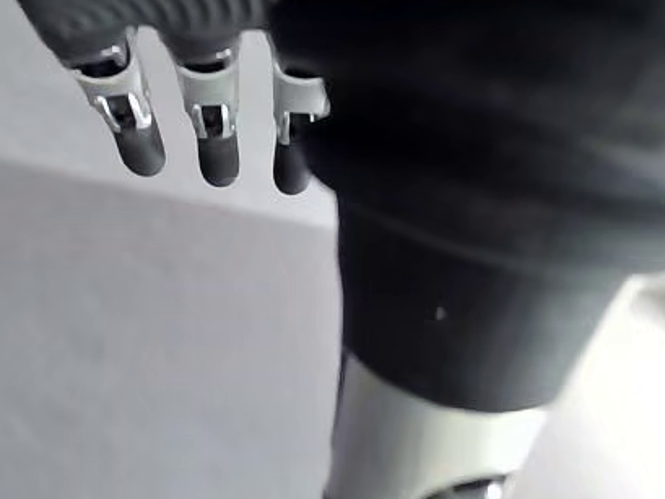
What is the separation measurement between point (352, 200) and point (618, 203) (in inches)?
1.37

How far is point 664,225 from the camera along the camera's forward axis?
0.068 meters

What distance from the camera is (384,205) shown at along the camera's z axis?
7.4 centimetres

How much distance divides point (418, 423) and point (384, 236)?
2.93 inches

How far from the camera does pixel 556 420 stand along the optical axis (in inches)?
40.17

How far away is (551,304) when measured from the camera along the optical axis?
0.260ft

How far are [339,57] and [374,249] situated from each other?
3.2 cm

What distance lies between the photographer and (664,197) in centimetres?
6.7

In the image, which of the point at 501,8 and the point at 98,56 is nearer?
the point at 501,8

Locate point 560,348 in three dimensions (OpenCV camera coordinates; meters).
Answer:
(0.038, 0.017, 0.087)

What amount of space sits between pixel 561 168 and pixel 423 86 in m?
0.020

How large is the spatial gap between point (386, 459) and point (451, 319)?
0.260ft

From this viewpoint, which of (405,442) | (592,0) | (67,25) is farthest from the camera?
(405,442)

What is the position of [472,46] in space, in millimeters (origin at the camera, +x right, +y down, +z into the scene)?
(15, -23, 59)

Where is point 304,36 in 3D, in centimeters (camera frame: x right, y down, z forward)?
(-0.5, -3.2, 7.6)

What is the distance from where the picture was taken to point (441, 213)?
72 mm

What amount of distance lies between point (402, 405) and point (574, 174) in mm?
88

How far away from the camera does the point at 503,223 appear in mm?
72

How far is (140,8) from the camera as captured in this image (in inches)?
2.91

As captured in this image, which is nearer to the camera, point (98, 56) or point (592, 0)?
point (592, 0)

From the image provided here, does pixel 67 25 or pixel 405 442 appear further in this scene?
pixel 405 442

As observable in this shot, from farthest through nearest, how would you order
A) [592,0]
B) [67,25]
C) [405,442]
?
1. [405,442]
2. [67,25]
3. [592,0]

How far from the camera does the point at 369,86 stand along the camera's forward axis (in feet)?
0.220
